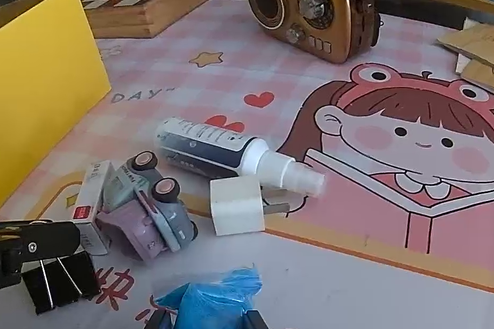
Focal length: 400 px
1. If the crumpled blue plastic wad rolls and bumps the clip, does the clip get pushed left or right as the camera sees it? Format: JSON
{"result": "left"}
2. If a laser pointer's dot moved from the white charger block at [237, 205] to the clip on a screen displaying this picture, would it travel left or right? Format: JSON
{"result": "left"}
3. If a robot cleared objects in order of distance from the camera, nearest first, would the crumpled blue plastic wad be cleared before the clip? Format: JSON
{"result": "yes"}
4. Moving the crumpled blue plastic wad and the clip only sideways so that one eclipses the other as seen from the camera, which gets eclipsed, the crumpled blue plastic wad or the clip? Format: JSON
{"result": "the clip"}
5. Suppose you trimmed away the right half of the picture. Would most of the chessboard box at [142, 1] remain? Format: JSON
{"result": "yes"}
